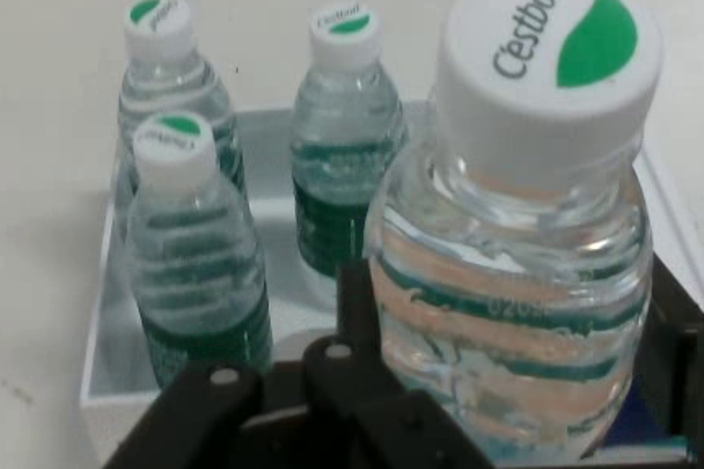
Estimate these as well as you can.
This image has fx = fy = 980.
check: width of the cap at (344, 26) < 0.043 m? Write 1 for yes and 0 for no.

1

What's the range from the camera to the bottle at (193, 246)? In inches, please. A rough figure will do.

Around 16 in.

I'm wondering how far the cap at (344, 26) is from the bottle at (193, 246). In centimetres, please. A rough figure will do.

It comes to 12 cm.

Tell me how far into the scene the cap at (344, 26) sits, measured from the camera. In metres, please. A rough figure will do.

Its depth is about 0.44 m.

